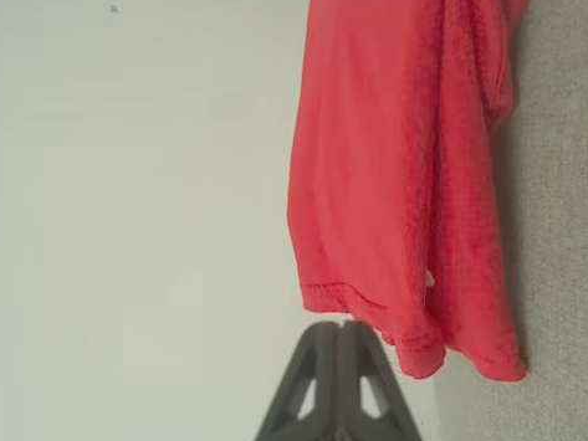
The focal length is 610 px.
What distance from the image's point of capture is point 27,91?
53.1 cm

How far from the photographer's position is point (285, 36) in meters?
0.534

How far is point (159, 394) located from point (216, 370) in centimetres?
5.9

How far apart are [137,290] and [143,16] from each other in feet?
0.765

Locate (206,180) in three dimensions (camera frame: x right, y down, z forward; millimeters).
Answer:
(-74, -34, 555)

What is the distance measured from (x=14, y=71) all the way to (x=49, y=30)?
0.144 feet

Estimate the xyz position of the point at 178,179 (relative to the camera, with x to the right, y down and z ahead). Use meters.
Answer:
(-0.098, -0.035, 0.553)

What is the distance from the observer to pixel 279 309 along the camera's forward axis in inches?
22.92

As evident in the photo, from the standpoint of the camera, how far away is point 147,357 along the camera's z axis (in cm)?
58.4

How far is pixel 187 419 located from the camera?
599mm

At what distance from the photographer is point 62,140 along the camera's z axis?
0.540 meters

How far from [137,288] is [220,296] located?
0.074 metres

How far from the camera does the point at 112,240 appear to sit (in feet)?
1.838

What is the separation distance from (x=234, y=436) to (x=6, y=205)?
29.7 centimetres

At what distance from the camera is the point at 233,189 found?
21.94 inches

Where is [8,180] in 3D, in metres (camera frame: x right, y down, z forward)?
(-0.237, -0.032, 0.545)

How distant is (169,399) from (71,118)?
270 millimetres

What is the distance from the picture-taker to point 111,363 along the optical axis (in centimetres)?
58.3
